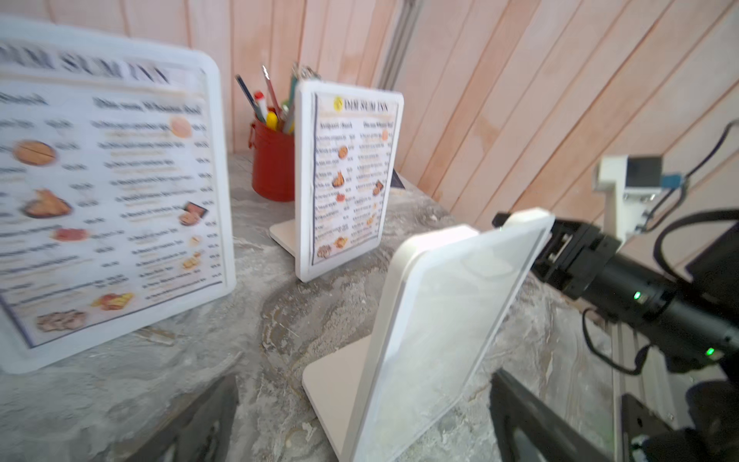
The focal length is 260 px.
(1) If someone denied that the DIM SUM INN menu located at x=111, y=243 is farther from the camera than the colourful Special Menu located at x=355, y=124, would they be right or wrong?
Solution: right
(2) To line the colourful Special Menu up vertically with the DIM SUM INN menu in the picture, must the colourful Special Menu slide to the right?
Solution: no
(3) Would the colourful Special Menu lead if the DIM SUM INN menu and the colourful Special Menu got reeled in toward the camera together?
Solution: no
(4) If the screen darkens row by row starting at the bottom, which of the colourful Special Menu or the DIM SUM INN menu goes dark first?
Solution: the DIM SUM INN menu
